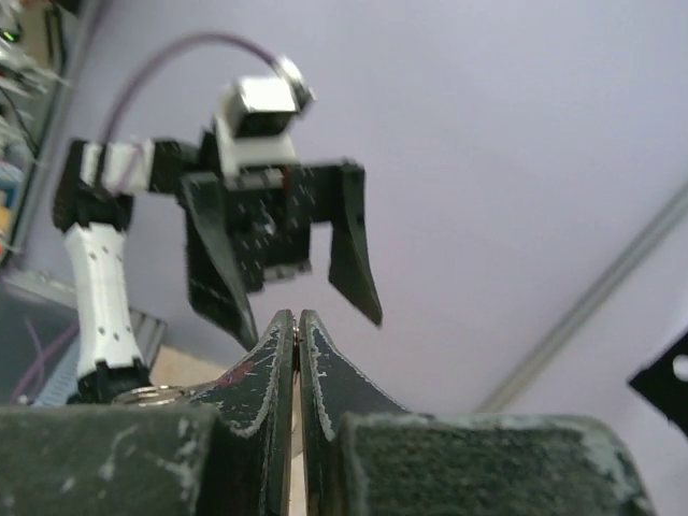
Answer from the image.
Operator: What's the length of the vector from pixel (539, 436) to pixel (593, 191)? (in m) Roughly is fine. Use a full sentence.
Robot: The distance separating pixel (539, 436) and pixel (593, 191) is roughly 0.93 m.
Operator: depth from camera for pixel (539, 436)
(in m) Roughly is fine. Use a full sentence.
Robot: The distance between the lens and pixel (539, 436) is 0.03 m.
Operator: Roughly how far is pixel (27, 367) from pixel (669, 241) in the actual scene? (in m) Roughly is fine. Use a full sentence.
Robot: The real-world distance between pixel (27, 367) and pixel (669, 241) is approximately 1.09 m.
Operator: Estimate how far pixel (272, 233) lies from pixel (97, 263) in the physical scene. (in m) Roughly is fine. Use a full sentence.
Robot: Going straight from pixel (97, 263) to pixel (272, 233) covers 0.34 m.
